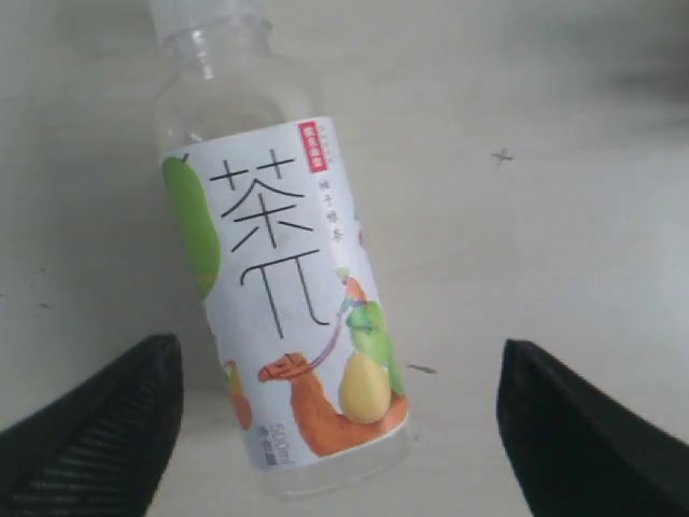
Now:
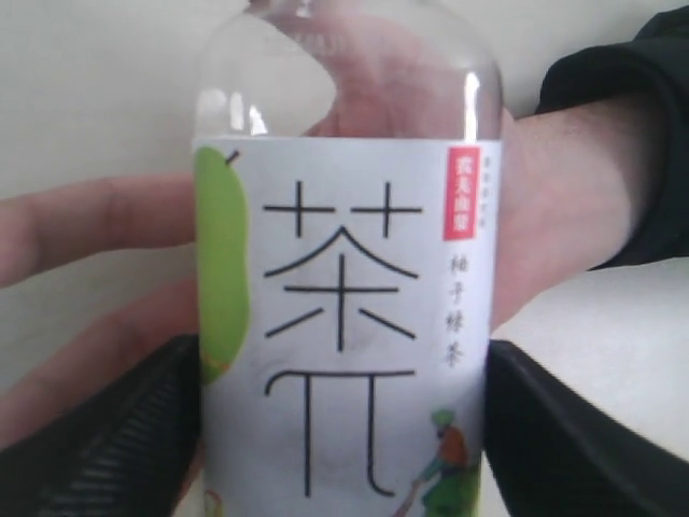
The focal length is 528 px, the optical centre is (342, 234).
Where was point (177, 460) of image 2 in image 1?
on the gripper
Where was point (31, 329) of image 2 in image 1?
[672, 103]
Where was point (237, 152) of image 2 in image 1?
moved
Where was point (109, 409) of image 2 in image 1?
on the gripper
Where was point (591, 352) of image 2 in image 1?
out of view
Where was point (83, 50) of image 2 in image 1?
out of view
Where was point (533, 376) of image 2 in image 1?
on the gripper
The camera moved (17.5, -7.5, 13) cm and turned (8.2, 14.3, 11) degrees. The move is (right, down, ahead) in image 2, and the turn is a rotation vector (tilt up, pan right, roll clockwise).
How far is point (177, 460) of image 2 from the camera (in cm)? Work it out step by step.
Same point in image 1: it moves with the camera, so can't triangulate
Depth by eye ≈ 10.4 cm
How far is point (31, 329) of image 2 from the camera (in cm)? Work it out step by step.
Same point in image 1: (672, 103)
Lens distortion: small
Without the rotation = (672, 103) rotated by (-8.2, -14.3, -11) degrees = (485, 150)
Disparity in x = 485 - 31 = 454 px
Pixels from centre = 485 - 342 = 143 px
Depth = (focal length × move right - pixels from centre × move ahead) / disparity = (528 × 17.5 - 143 × 13) / 454 = (9240 - 1859) / 454 = 7381 / 454 = 16.3 cm
